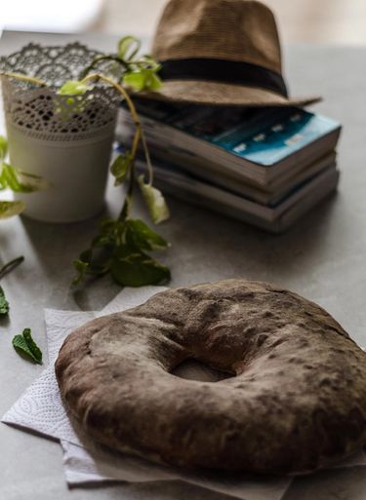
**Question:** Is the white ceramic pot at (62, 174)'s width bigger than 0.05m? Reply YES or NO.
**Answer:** YES

